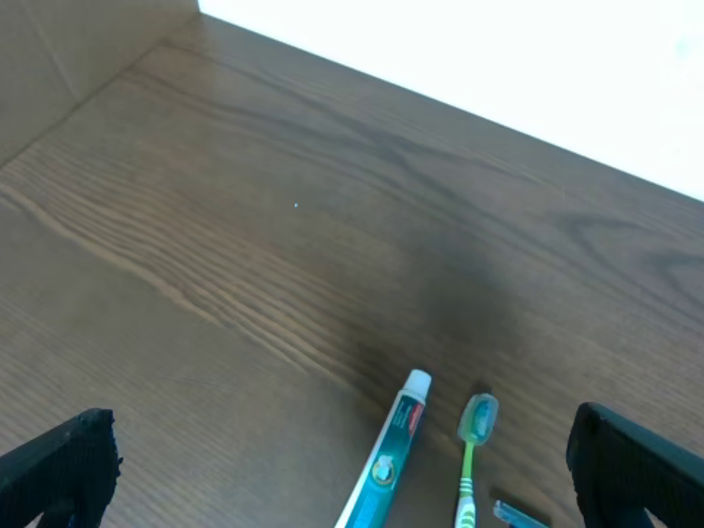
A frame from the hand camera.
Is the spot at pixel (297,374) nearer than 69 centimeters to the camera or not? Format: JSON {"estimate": true}
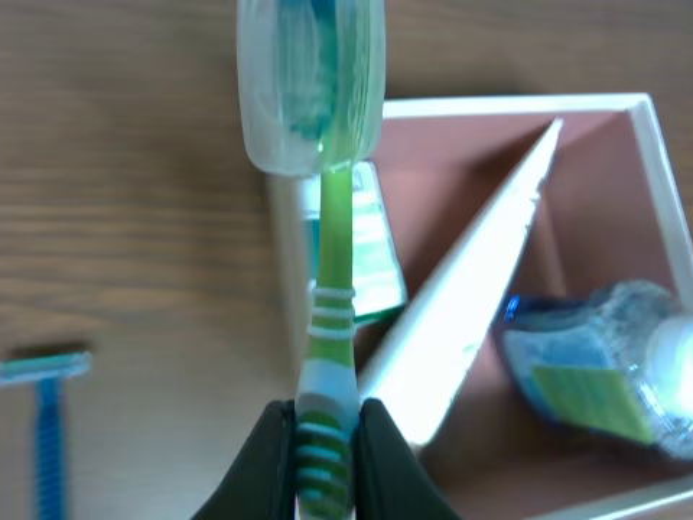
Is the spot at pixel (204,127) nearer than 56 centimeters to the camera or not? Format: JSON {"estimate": true}
